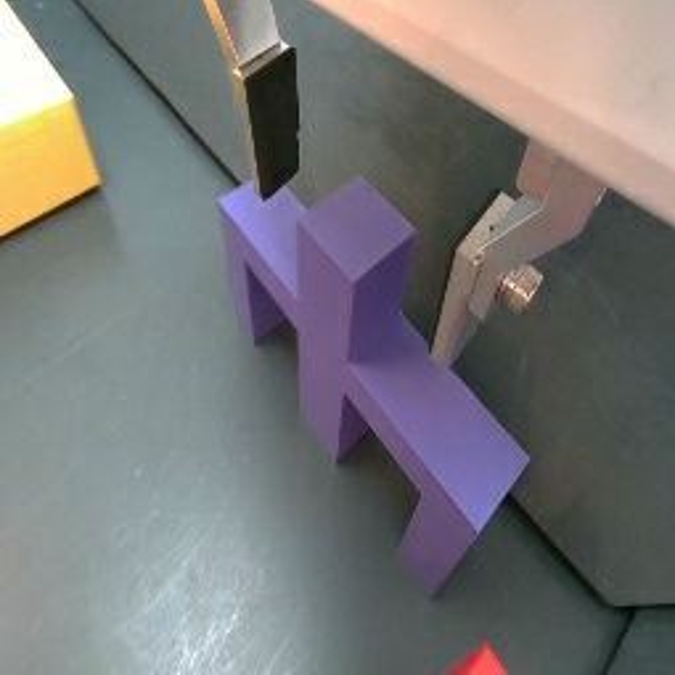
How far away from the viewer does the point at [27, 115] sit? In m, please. Approx. 0.245 m
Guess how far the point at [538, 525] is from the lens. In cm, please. Approx. 20.3 cm
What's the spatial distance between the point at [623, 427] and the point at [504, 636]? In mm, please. Approx. 84 mm
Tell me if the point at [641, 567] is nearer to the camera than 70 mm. No
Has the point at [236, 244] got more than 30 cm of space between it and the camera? No
